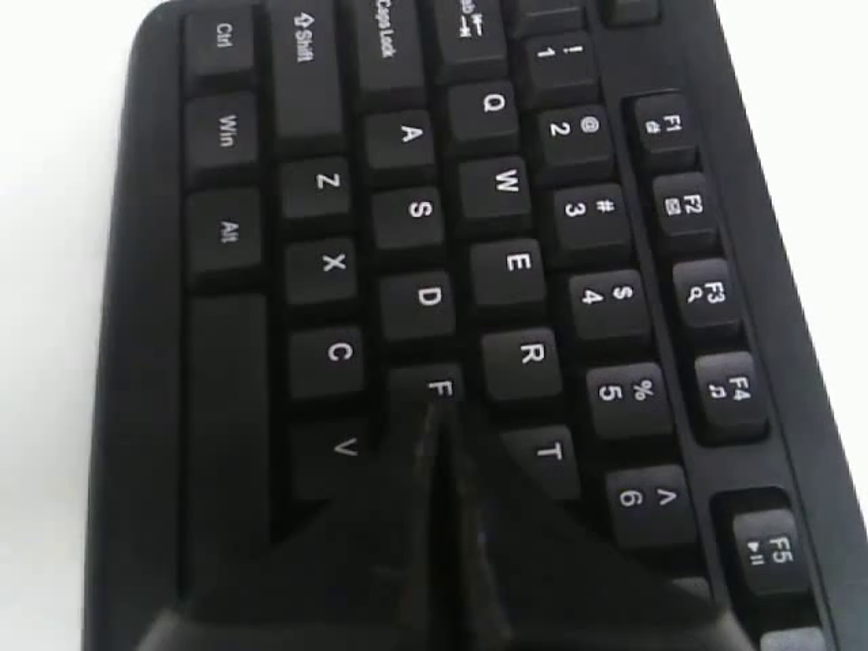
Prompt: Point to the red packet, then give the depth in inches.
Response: Not in this picture

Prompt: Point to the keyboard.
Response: x=407, y=204

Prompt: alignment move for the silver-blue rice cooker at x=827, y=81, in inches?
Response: No silver-blue rice cooker in view

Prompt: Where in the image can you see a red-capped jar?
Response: Can't see any red-capped jar

